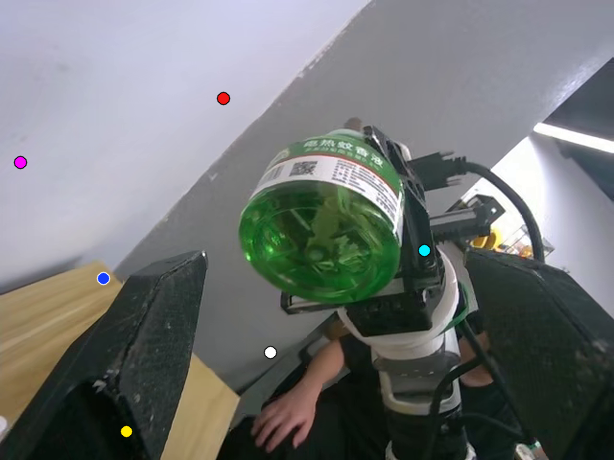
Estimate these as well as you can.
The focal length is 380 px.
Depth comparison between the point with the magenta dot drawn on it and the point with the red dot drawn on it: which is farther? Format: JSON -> {"value": "point with the red dot drawn on it"}
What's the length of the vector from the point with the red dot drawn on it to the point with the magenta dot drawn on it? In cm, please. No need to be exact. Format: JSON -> {"value_cm": 26}
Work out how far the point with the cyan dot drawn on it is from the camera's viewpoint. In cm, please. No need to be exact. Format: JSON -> {"value_cm": 18}
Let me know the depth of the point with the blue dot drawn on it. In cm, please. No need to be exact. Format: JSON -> {"value_cm": 53}
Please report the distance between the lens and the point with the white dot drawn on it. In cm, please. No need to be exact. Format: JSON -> {"value_cm": 91}
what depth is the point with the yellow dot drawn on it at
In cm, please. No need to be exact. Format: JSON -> {"value_cm": 6}
